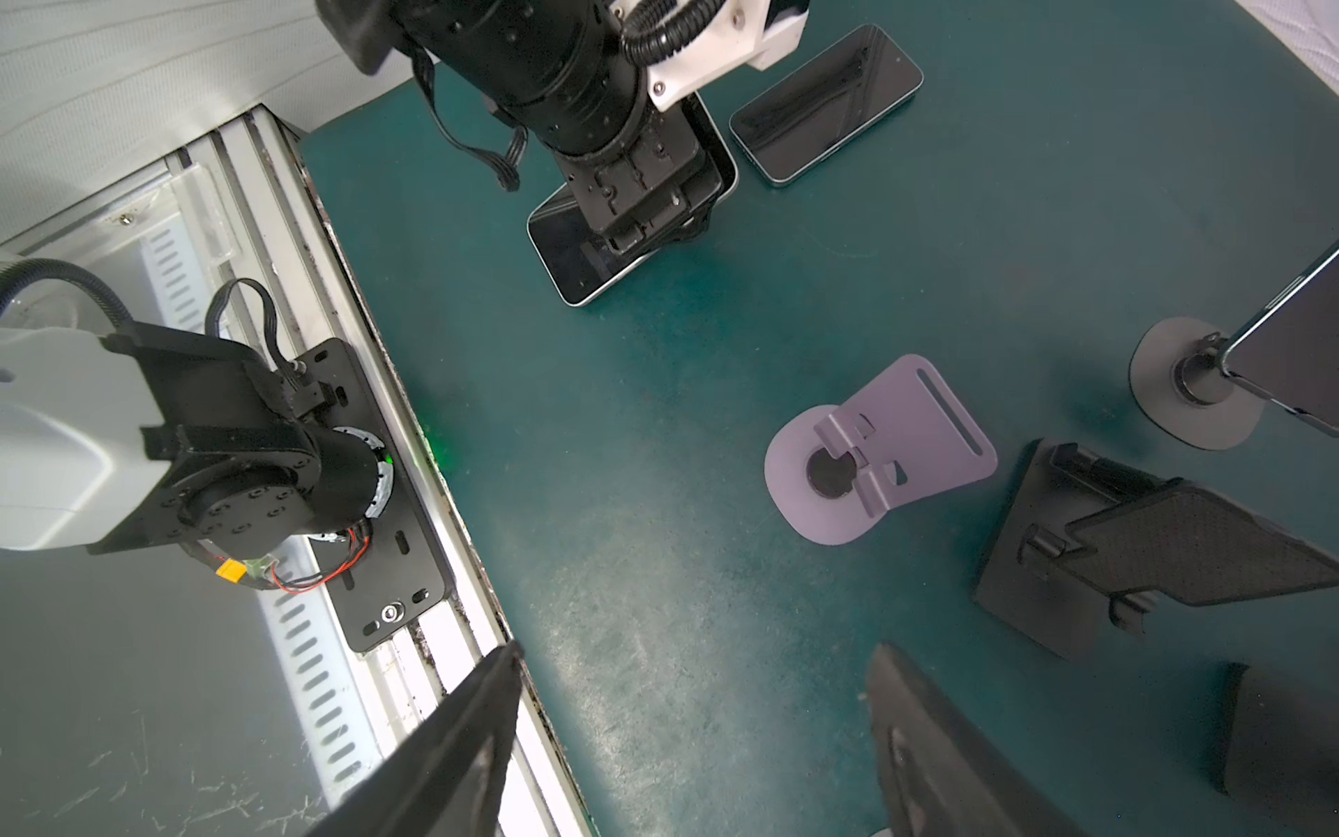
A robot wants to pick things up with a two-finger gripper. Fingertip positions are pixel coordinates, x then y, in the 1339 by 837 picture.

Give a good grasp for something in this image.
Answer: [[867, 352], [971, 512]]

